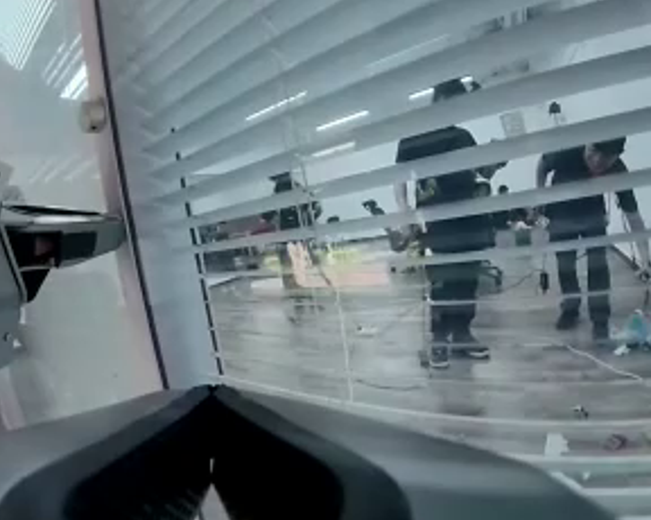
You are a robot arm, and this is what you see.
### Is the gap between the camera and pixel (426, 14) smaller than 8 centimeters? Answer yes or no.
No

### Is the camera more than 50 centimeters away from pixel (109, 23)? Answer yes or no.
No

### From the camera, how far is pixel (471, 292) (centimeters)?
Roughly 16.4 centimeters

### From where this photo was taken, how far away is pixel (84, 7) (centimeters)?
Roughly 23.0 centimeters

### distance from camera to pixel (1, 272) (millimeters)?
Roughly 132 millimeters

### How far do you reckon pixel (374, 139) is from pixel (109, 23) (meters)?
Roughly 0.279 meters

